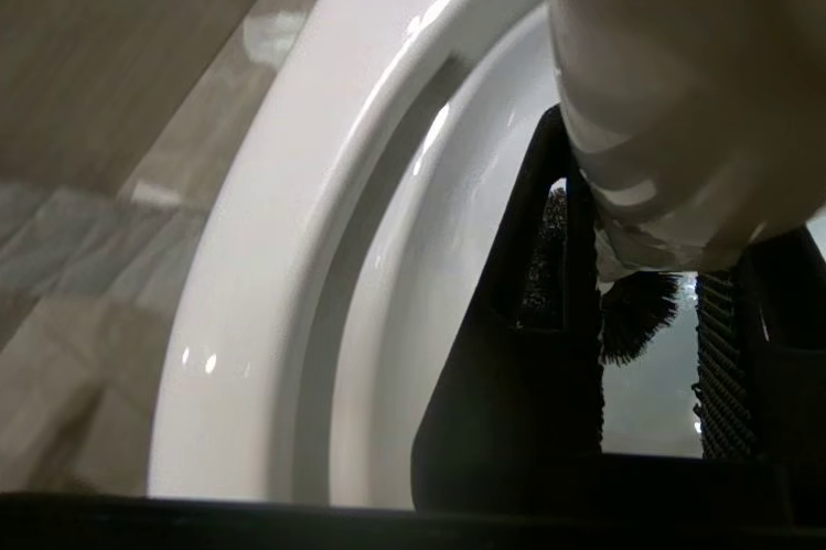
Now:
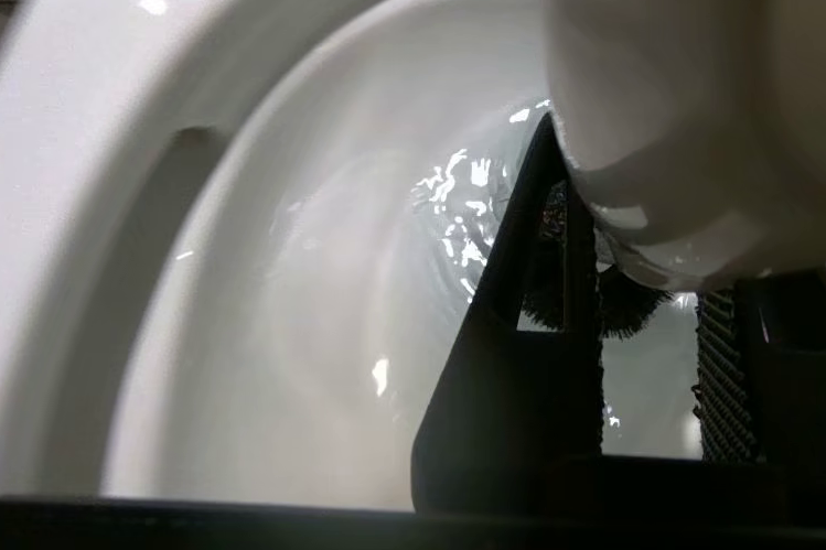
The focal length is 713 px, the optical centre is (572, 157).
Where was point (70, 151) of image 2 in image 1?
[375, 60]
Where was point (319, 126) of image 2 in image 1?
[534, 70]
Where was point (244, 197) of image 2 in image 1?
[467, 122]
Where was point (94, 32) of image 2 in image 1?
out of view
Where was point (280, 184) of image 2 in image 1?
[494, 116]
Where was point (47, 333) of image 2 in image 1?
[336, 205]
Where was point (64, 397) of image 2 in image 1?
[331, 261]
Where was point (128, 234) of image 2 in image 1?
[396, 136]
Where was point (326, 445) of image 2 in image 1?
hidden
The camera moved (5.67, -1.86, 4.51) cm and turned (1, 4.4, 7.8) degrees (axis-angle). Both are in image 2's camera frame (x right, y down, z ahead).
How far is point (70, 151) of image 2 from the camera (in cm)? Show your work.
Match in image 1: (375, 60)
Lens distortion: small
Corrected for the turn = (375, 60) rotated by (-1, -4.4, -7.8) degrees = (304, 102)
Shift in x = 304 - 70 = 234 px
Pixels from centre = 304 - 572 = -268 px
Depth = (focal length · move right - pixels from centre · move ahead) / shift = (713 · 5.67 - (-268) · 4.51) / 234 = (4042.71 - (-1208.68)) / 234 = 5251.39 / 234 = 22.4 cm
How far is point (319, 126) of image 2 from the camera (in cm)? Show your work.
Match in image 1: (534, 70)
Lens distortion: small
Corrected for the turn = (534, 70) rotated by (-1, -4.4, -7.8) degrees = (468, 92)
Shift in x = 468 - 319 = 149 px
Pixels from centre = 468 - 572 = -104 px
Depth = (focal length · move right - pixels from centre · move ahead) / shift = (713 · 5.67 - (-104) · 4.51) / 149 = (4042.71 - (-469.04)) / 149 = 4511.75 / 149 = 30.3 cm
